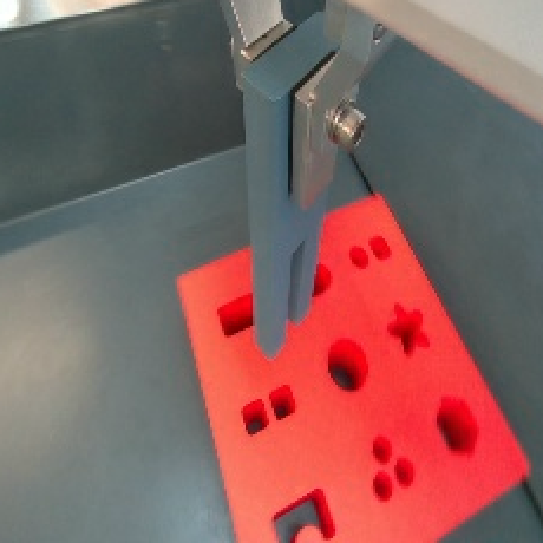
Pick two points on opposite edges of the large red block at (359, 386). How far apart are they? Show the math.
Physical span ~ 22.7 cm
Endpoints: (214, 446), (461, 344)
Span in pixels = sqrt((461 - 214)**2 + (446 - 344)**2) = 267 px
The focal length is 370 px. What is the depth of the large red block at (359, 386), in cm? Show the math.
Distance = focal length * physical span / span in pixels = 370 * 22.7 / 267 = 31.5 cm
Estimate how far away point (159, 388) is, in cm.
35.1
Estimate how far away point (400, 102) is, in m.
0.450
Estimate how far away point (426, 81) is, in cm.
42.9
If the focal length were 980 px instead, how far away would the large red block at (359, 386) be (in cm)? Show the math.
Distance = focal length * physical span / span in pixels = 980 * 22.7 / 267 = 83.3 cm
